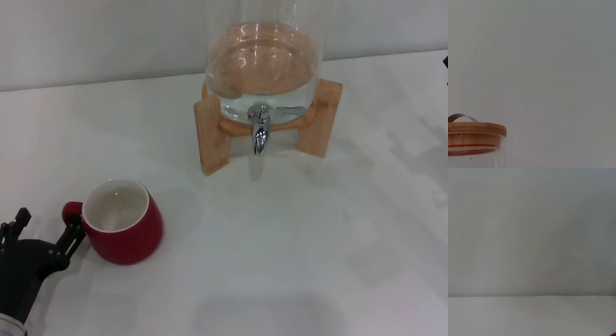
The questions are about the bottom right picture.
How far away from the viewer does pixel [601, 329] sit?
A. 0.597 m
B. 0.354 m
B. 0.354 m
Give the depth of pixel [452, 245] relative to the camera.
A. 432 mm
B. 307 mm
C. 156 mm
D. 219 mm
A. 432 mm
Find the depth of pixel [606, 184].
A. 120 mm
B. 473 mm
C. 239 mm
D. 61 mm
B. 473 mm
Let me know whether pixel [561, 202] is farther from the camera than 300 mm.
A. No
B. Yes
B. Yes
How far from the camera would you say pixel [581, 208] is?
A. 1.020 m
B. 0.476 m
B. 0.476 m
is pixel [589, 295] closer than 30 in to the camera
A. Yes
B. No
A. Yes
